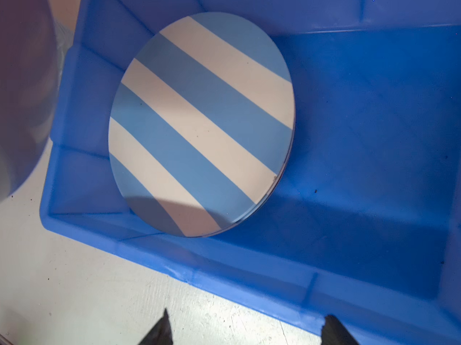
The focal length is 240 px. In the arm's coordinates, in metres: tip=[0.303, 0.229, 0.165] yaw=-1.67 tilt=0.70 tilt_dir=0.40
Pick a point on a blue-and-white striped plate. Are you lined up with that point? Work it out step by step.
Blue-and-white striped plate: at (201, 122)
Where the gripper would land if it went straight down: (282, 289)
Gap right in the image ≈ -0.084 m
Gap up in the image ≈ 0.129 m
Image right, in the arm's axes = (cos(yaw), sin(yaw)) = (cos(-1.67), sin(-1.67)) = (-0.099, -0.995)
Image up, in the arm's axes = (-sin(yaw), cos(yaw)) = (0.995, -0.099)
Move = gap right × image right + gap up × image up = -0.084 × (-0.099, -0.995) + 0.129 × (0.995, -0.099) = (0.137, 0.071) m
Target = tip + move = (0.303, 0.229) + (0.137, 0.071) = (0.440, 0.300) m
Distance to move = √(0.137² + 0.071²) = 0.154 m
Lined up (within 0.02 m)? 0.154 ≥ 0.02, so no
